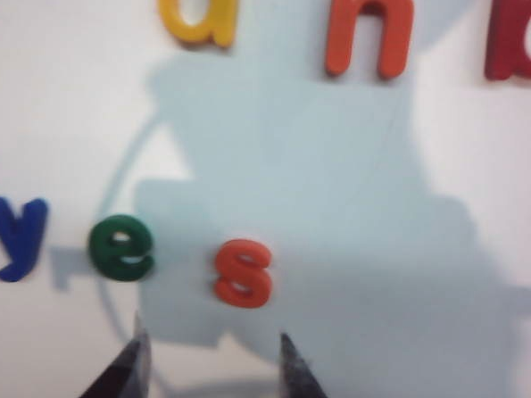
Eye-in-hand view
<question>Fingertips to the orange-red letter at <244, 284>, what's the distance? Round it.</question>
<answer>0.04 meters</answer>
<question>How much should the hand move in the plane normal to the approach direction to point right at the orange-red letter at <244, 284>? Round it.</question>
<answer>right by 0.01 meters; down by 0.02 meters</answer>
